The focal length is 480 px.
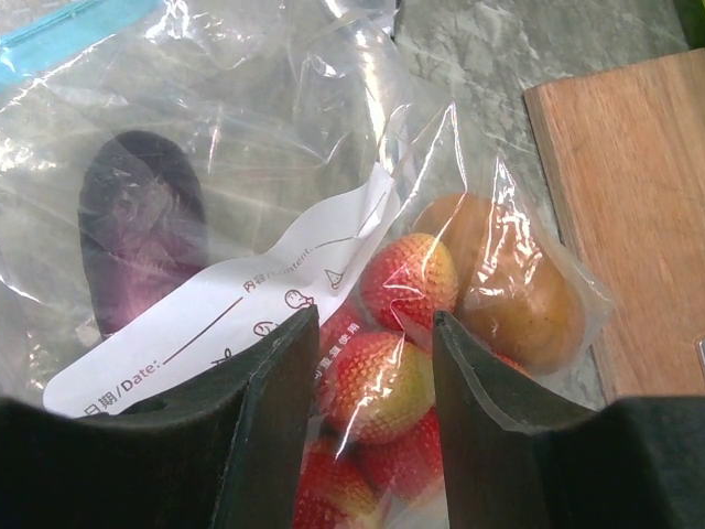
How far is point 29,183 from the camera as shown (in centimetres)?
21.3

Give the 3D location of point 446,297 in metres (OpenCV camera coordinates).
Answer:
(0.033, 0.011, 0.163)

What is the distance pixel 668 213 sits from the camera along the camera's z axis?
26.8cm

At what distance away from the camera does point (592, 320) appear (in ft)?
0.621

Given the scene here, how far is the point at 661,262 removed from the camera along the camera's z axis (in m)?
0.266

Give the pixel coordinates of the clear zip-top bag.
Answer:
[245,132]

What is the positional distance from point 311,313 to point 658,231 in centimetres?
23.0

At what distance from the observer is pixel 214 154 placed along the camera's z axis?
9.02 inches

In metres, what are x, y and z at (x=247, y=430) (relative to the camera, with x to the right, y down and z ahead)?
(-0.017, 0.027, 0.079)

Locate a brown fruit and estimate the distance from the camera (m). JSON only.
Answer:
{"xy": [516, 293], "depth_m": 0.177}

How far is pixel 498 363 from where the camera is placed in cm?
9.8

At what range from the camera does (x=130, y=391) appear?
0.130m

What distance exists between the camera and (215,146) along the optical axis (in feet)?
0.753

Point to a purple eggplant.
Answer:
(142,225)

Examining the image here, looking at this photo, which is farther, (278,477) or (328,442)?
(328,442)

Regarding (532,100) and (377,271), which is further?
(532,100)

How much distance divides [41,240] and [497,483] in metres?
0.221

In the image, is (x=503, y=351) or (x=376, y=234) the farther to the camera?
(x=503, y=351)

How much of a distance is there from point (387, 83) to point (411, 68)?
0.68 inches

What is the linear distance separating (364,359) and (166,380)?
0.188 ft
